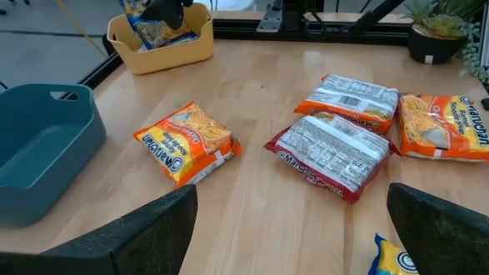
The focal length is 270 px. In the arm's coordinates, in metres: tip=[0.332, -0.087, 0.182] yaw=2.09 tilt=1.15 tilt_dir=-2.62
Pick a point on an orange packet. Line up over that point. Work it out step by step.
Orange packet: pixel (363, 101)
Going straight down, the gripper lands: below the picture
Offset right in the picture ≈ 0.126 m
Offset up in the picture ≈ 0.270 m
Picture right, in the arm's axes = (cos(yaw), sin(yaw)) = (cos(2.09), sin(2.09)) = (-0.496, 0.868)
Picture up, in the arm's axes = (-sin(yaw), cos(yaw)) = (-0.868, -0.496)
Move = offset right × picture right + offset up × picture up = 0.126 × (-0.496, 0.868) + 0.270 × (-0.868, -0.496) = (-0.297, -0.025) m
Target = tip + move = (0.332, -0.087) + (-0.297, -0.025) = (0.035, -0.112) m
Length of the move = √((-0.297)² + (-0.025)²) = 0.298 m
Lined up to begin with (within 0.02 m)? 0.298 ≥ 0.02, so no
